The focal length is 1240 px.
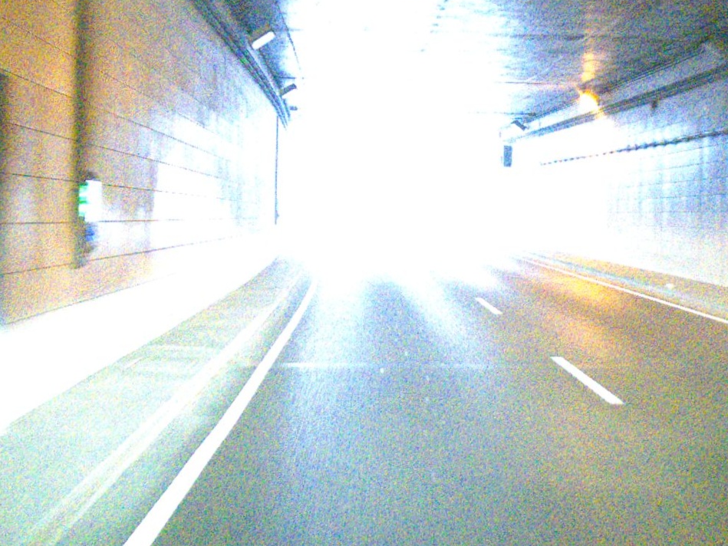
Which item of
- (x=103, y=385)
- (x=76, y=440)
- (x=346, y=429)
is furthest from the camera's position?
(x=103, y=385)

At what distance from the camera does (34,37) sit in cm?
829

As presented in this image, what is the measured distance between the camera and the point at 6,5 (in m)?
7.60

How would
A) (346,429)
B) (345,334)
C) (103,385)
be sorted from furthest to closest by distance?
(345,334), (103,385), (346,429)

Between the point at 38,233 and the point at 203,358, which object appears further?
the point at 203,358

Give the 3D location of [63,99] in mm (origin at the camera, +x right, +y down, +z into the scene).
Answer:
(-2218, -1224, 9162)

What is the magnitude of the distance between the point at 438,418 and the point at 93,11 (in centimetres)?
419

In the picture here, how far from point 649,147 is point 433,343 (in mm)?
15324

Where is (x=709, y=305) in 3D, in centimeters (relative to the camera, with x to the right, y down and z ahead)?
(559, 50, 1994)

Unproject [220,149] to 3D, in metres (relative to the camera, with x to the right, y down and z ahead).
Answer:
(-2.17, -1.78, 18.73)

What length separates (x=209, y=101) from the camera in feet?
57.4

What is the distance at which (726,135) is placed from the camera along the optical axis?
22605mm

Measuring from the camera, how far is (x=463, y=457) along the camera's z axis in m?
7.78

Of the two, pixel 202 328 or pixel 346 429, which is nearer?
pixel 346 429

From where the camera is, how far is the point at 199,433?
8.68m

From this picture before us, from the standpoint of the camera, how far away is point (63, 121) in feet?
29.9

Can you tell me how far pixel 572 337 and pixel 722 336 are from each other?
1.87 m

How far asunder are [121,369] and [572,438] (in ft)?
13.8

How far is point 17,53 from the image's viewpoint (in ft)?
25.9

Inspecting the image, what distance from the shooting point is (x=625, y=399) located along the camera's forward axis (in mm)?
10234

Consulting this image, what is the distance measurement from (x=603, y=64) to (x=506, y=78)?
4171 millimetres

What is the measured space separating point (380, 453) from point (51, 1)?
12.5ft

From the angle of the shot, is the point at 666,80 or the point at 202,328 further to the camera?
the point at 666,80
